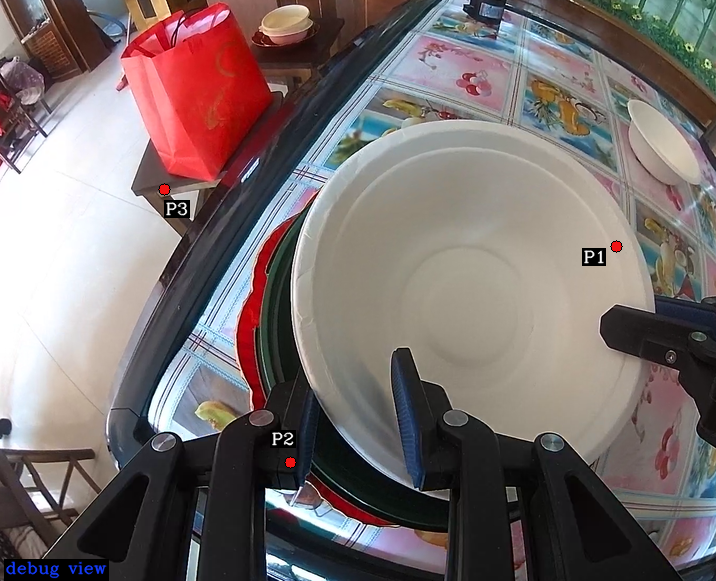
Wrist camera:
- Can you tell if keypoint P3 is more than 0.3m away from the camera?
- yes
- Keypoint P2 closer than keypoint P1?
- yes
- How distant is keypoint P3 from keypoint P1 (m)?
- about 0.737m
